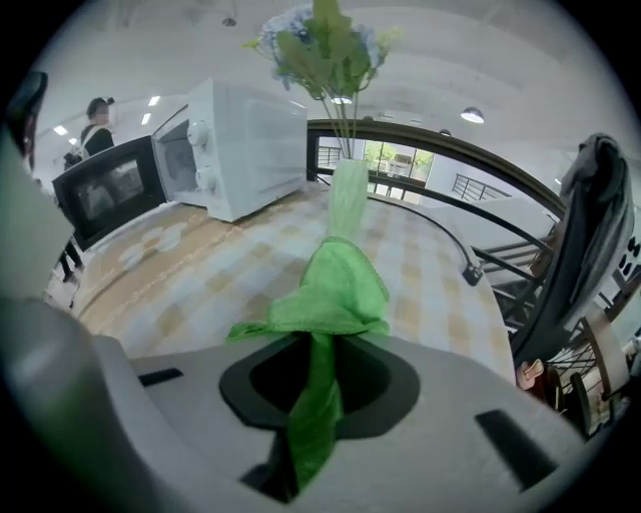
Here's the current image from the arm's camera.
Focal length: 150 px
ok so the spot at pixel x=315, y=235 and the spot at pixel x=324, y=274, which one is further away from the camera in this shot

The spot at pixel x=315, y=235

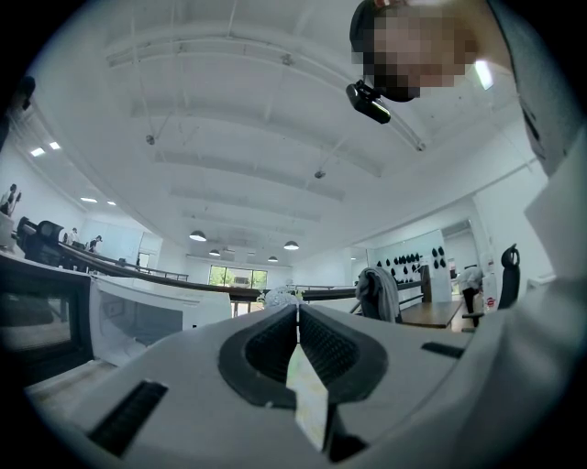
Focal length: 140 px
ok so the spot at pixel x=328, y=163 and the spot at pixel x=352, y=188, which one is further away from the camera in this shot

The spot at pixel x=352, y=188

